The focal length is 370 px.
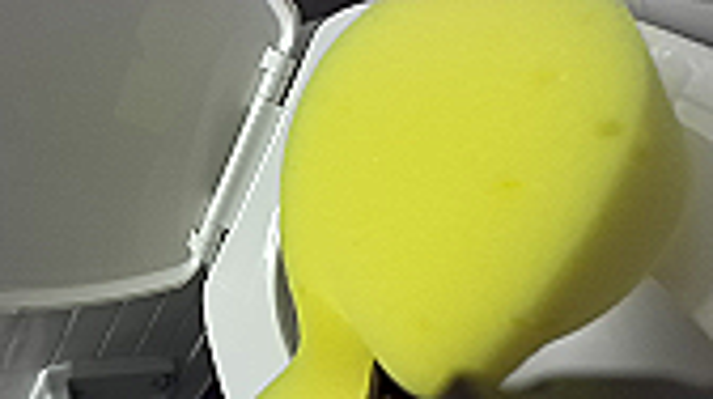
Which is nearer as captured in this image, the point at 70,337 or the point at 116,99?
the point at 116,99

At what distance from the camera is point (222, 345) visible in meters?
0.339

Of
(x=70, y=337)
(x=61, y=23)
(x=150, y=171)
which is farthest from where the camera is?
(x=70, y=337)

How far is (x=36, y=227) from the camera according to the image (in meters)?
0.298

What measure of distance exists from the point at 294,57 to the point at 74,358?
0.804m

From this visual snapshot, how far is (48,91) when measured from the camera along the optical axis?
26.6 centimetres

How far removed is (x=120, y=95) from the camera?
0.293m

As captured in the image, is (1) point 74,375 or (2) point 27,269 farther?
(1) point 74,375

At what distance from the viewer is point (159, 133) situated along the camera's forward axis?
0.320 m

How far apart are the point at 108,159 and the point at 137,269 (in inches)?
4.48

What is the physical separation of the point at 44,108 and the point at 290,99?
18.5cm

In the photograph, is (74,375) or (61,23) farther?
(74,375)

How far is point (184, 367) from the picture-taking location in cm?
97.8

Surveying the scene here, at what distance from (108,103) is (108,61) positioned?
0.106 ft

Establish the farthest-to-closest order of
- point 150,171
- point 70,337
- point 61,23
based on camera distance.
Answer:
point 70,337, point 150,171, point 61,23

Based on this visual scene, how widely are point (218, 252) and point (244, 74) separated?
6.90 inches

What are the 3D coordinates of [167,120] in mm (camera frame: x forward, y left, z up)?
(320, 155, 71)

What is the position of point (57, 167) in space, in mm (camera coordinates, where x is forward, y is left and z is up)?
(290, 228, 28)

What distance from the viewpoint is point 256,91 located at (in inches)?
13.46

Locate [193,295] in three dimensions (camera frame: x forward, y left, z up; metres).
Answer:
(0.855, 0.355, -0.213)

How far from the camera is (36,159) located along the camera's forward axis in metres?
0.280

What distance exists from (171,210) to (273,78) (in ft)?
0.519

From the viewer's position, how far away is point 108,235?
0.332m
